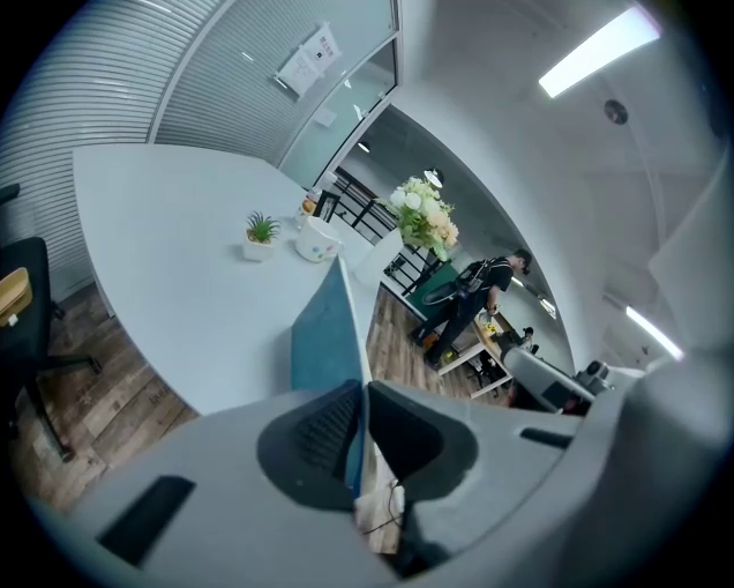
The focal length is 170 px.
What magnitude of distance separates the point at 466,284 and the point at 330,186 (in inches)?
65.76

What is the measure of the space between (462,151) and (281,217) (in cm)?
259.2

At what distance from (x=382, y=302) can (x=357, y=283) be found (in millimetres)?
1779

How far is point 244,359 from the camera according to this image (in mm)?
179

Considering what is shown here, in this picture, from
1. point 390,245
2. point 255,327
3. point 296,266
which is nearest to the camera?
point 255,327

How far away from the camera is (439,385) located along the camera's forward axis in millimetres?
1866

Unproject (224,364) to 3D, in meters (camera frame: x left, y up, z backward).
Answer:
(0.163, -0.081, -0.158)

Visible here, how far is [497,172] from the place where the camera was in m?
1.765

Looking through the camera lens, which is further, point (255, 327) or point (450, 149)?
point (450, 149)

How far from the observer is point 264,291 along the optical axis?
27.6 cm

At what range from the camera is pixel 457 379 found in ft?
7.567

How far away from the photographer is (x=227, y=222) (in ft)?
1.020

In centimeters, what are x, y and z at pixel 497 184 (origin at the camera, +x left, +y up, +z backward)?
(-180.2, 150.7, -183.3)

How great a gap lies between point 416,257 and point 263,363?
313.7 cm

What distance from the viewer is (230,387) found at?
0.480 feet

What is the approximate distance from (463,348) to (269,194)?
131.58 inches

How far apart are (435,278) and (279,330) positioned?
2442 millimetres

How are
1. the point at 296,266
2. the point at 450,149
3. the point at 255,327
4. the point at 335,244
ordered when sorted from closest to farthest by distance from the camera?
the point at 255,327 → the point at 296,266 → the point at 335,244 → the point at 450,149

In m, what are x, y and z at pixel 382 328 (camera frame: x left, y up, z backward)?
(-0.169, -0.377, -1.863)

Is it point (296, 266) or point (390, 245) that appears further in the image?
point (390, 245)

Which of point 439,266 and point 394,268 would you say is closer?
point 439,266

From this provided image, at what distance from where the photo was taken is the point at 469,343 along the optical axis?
272.5 centimetres

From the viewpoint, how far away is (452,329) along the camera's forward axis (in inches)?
72.67
